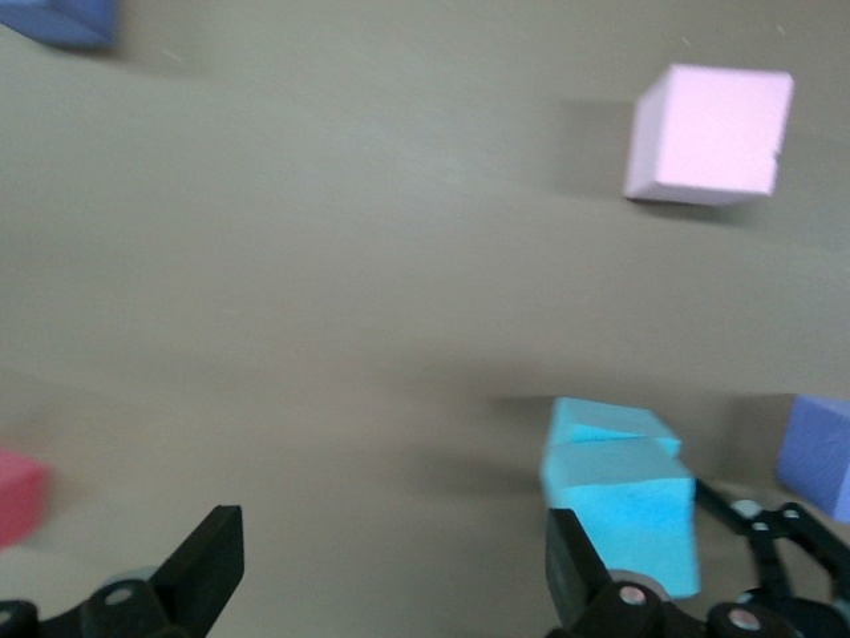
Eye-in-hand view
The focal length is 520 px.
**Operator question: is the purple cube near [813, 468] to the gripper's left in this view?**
No.

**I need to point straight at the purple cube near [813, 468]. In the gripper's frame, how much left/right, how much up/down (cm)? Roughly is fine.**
Right 24 cm, then down 4 cm.

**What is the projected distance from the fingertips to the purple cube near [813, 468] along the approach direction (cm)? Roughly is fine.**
Roughly 14 cm.

